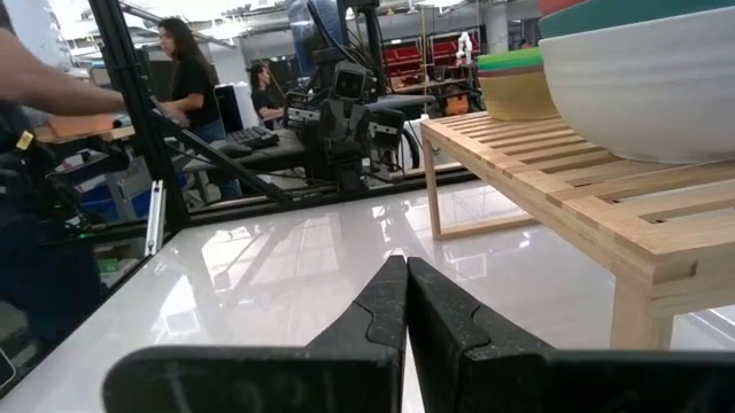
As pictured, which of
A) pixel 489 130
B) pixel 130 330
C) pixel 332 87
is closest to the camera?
pixel 489 130

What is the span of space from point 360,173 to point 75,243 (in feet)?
2.019

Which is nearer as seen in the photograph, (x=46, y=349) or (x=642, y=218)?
(x=642, y=218)

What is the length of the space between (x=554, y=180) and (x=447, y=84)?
4337 mm

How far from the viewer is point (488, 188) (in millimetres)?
743

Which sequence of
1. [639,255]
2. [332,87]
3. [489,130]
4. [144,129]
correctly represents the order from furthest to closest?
[144,129] → [332,87] → [489,130] → [639,255]

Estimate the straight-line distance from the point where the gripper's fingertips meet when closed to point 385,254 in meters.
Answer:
0.436

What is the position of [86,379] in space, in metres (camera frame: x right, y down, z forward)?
(-0.287, 0.171, 0.372)

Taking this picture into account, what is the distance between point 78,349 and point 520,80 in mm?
569

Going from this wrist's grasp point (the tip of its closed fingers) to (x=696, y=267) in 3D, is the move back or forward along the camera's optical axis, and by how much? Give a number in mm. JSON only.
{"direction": "forward", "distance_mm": 23}

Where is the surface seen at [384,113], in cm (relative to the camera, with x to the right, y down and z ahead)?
(1.8, -15.1, 59.0)

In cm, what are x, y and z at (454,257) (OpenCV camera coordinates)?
(11.0, 6.5, 50.3)

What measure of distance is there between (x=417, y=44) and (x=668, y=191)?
4.414 m

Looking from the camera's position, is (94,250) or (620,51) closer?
(620,51)

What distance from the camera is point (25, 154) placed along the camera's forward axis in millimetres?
715

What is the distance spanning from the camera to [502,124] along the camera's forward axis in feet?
1.310

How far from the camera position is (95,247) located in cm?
79.3

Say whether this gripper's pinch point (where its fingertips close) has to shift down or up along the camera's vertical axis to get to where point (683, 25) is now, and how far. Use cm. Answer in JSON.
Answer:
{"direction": "up", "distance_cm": 9.4}

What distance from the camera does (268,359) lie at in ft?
0.116

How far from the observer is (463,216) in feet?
2.066

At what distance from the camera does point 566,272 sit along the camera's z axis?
43.4 cm

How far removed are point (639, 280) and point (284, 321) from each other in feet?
1.181

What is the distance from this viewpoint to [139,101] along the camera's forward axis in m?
0.692

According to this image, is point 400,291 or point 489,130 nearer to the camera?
point 400,291

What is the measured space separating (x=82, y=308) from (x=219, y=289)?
0.194m

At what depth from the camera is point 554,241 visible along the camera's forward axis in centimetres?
50.6

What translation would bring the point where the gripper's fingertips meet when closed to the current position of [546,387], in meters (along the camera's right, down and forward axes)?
(0.007, -0.001, -0.073)
